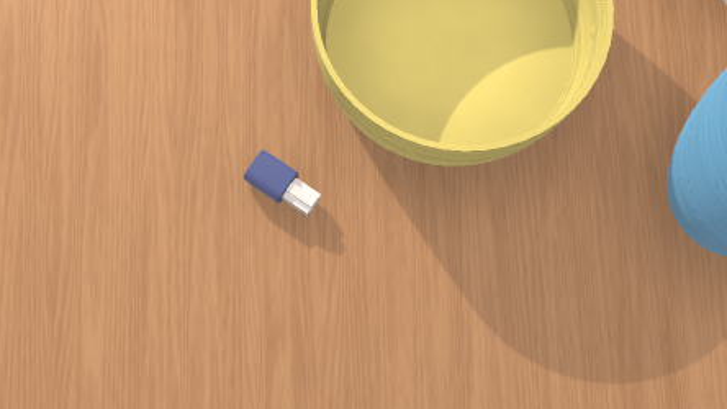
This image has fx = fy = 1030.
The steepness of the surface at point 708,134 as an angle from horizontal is 88°.
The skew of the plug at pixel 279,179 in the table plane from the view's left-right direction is 34°.
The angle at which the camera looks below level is 77°.
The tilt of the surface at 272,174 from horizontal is 0°.
